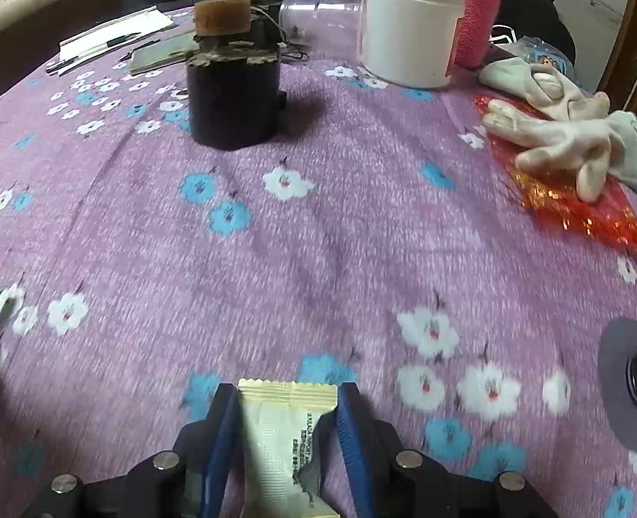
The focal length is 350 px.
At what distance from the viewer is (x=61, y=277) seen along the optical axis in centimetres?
14.7

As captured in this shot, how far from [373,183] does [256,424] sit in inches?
5.34

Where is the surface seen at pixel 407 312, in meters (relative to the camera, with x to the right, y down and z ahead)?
(0.038, 0.022, 0.145)

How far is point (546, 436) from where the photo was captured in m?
0.10

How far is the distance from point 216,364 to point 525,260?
15.6cm

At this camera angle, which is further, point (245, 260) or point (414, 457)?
point (245, 260)

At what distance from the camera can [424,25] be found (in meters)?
0.22

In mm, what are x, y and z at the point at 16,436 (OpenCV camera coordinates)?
(-137, 77, 97)

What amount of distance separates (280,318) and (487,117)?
0.21 meters

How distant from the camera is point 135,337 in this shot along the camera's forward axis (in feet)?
0.43

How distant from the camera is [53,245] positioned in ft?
0.52

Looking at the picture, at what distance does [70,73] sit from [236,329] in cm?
46.1

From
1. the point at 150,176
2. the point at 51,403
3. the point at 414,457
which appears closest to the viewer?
the point at 414,457

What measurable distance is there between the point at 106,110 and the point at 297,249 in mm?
238

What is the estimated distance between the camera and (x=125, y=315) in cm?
13.8

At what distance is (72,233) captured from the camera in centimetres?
16.4

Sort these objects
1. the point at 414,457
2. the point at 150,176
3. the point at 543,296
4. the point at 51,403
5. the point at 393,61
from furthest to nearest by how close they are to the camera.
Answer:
the point at 393,61 > the point at 150,176 > the point at 543,296 > the point at 51,403 > the point at 414,457

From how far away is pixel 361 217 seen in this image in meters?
0.17

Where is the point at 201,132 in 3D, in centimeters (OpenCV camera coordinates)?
(-7.0, -7.9, 19.6)

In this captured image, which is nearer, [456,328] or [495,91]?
[456,328]

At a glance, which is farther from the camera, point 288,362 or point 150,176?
point 150,176

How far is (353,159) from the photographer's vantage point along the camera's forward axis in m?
0.20

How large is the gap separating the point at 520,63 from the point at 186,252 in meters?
0.33
